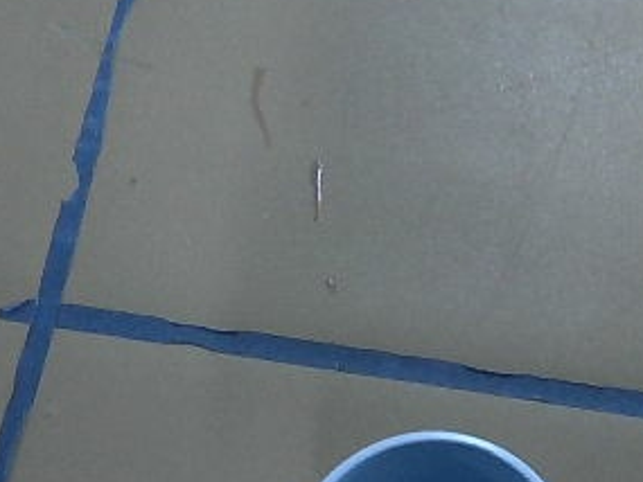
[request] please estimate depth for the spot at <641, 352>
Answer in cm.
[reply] Its depth is about 37.7cm.
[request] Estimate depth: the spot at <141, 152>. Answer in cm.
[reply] Estimated at 42.6cm.
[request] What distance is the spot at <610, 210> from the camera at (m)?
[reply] Roughly 0.397m from the viewpoint.
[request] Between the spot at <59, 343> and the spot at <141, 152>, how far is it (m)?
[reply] About 0.081m.
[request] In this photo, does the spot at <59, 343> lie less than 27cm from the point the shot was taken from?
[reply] No
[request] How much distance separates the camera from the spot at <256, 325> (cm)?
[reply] Depth: 39.7cm.
